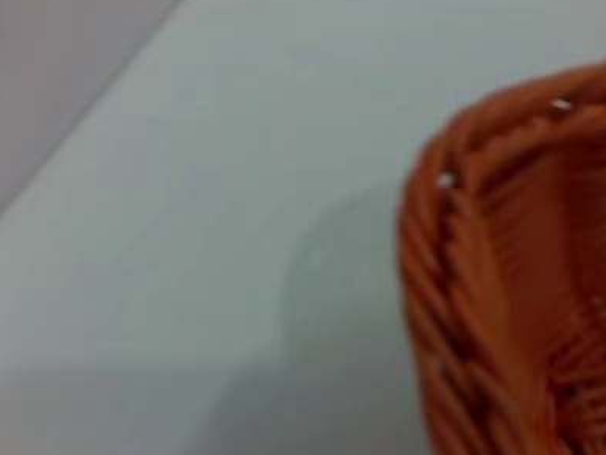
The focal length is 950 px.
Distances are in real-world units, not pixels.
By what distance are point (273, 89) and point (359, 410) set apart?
13.3 cm

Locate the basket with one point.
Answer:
[483, 405]

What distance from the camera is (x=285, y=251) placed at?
33.6 centimetres

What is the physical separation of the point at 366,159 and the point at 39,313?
13.0cm

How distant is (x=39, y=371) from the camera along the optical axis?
1.043ft

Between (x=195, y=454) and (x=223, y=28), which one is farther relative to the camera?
(x=223, y=28)

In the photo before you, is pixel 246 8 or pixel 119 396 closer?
pixel 119 396

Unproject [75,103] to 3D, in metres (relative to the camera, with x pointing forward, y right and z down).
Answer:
(0.358, -0.085, -0.046)

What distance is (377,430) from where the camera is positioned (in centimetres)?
30.1

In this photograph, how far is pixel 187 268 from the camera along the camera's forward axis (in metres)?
0.333

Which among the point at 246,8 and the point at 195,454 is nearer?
the point at 195,454

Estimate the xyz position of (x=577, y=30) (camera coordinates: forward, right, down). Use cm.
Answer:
(37.4, 10.5, -7.6)

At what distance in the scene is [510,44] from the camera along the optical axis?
0.373 metres

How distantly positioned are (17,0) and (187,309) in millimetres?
114

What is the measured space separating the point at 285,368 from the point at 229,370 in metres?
0.019

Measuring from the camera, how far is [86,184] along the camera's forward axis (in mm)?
351

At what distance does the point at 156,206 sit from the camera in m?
0.345

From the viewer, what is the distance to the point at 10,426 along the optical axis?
0.309 m
